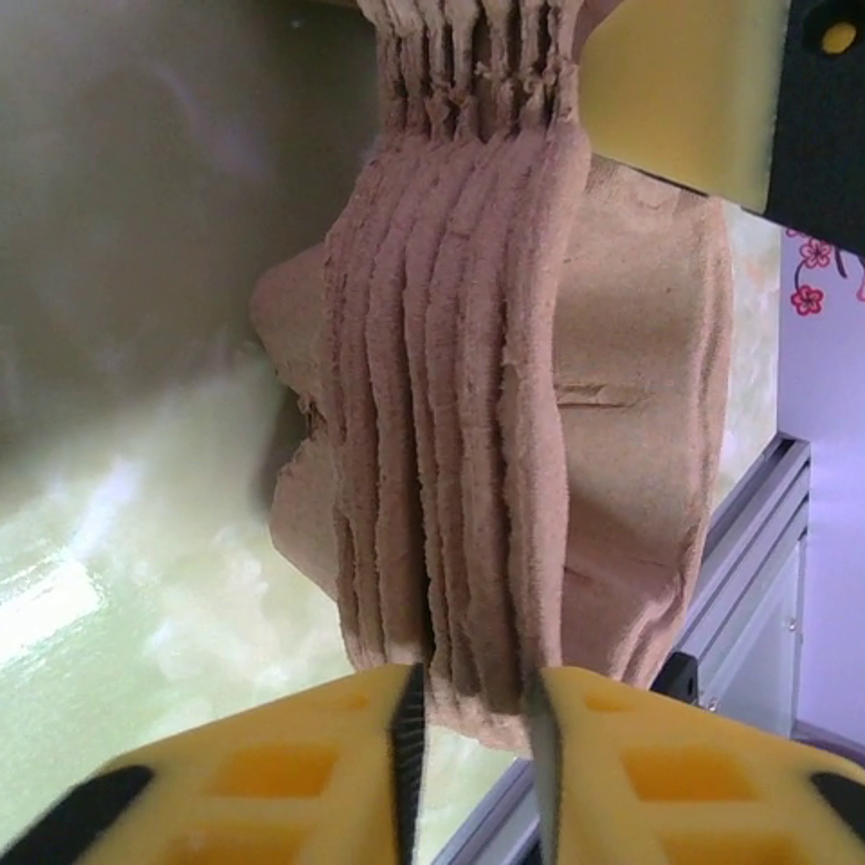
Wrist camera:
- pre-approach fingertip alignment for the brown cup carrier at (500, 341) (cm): right by 0, up by 4
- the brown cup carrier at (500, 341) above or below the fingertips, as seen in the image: above
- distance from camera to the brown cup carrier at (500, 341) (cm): 9
